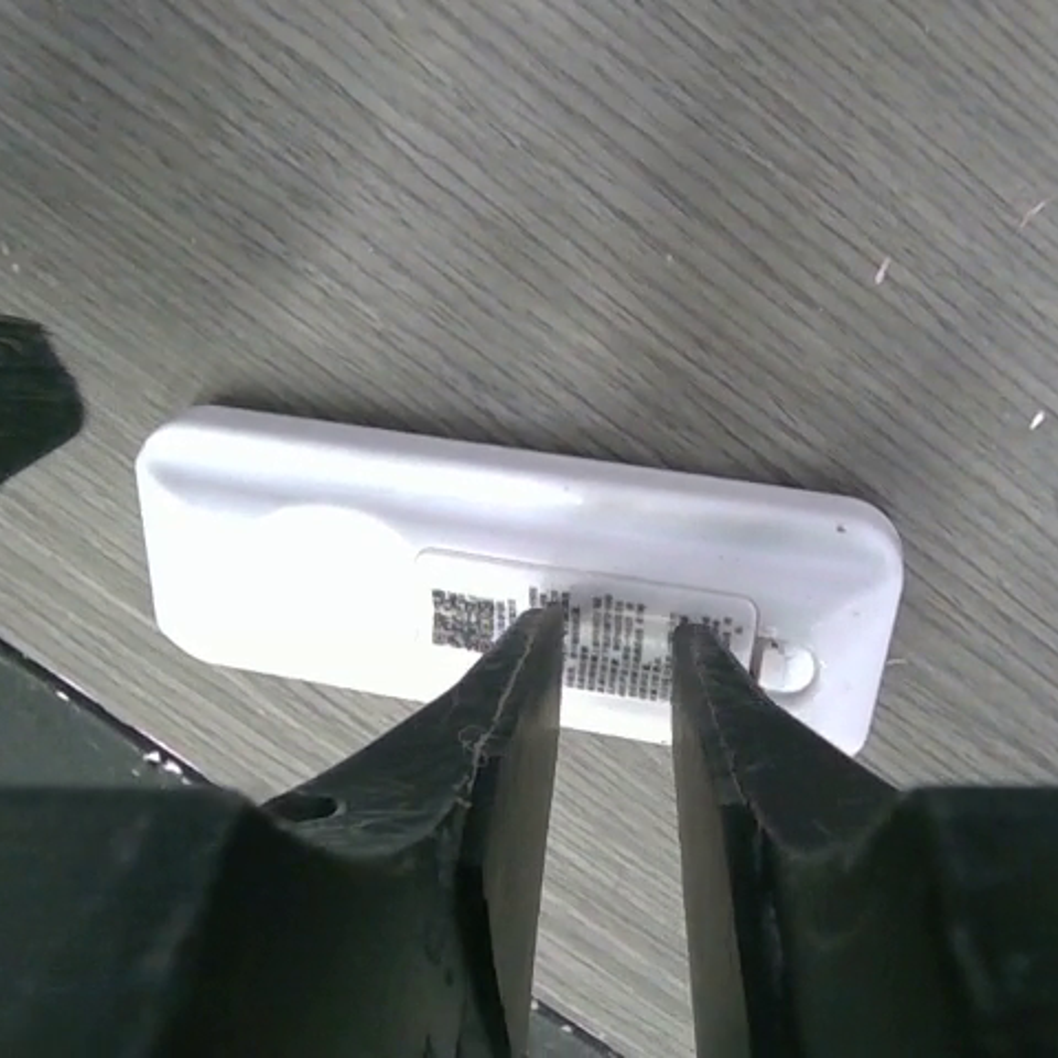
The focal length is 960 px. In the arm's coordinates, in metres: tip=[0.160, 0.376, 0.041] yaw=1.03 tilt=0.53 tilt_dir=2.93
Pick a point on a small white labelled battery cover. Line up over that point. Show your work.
Small white labelled battery cover: at (355, 545)
Going straight down, the gripper lands at: (622, 618)
Error right in the image ≈ -0.046 m
Error up in the image ≈ 0.010 m
Image right, in the arm's axes = (cos(yaw), sin(yaw)) = (cos(1.03), sin(1.03)) = (0.515, 0.857)
Image up, in the arm's axes = (-sin(yaw), cos(yaw)) = (-0.857, 0.515)
Move = error right · image right + error up · image up = -0.046 · (0.515, 0.857) + 0.010 · (-0.857, 0.515) = (-0.032, -0.034) m
New position = tip + move = (0.160, 0.376) + (-0.032, -0.034) = (0.128, 0.342) m
Distance to move = √((-0.032)² + (-0.034)²) = 0.047 m
Lined up before the move (within 0.02 m)? 0.047 ≥ 0.02, so no
